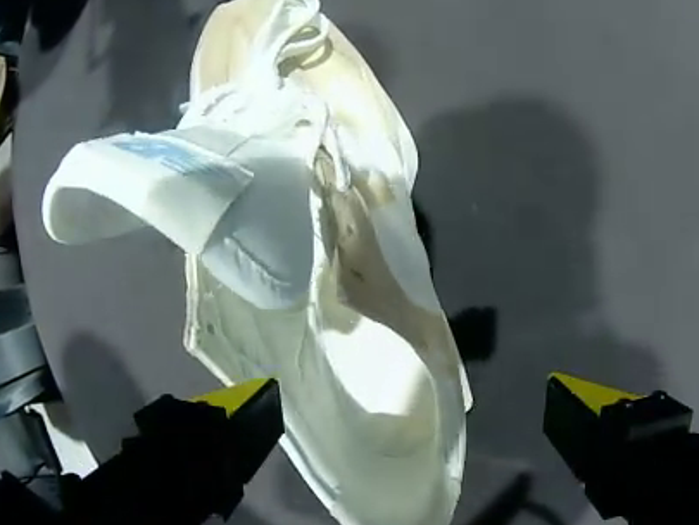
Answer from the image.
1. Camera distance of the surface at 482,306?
Depth: 0.209 metres.
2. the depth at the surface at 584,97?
Its depth is about 0.182 metres.
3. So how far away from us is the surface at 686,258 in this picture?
Somewhere near 0.179 metres.
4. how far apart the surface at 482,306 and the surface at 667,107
~0.203 metres
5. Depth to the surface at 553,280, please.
Somewhere near 0.200 metres.
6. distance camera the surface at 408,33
It's roughly 0.198 metres from the lens.
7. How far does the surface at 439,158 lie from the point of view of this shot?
Looks like 0.204 metres.
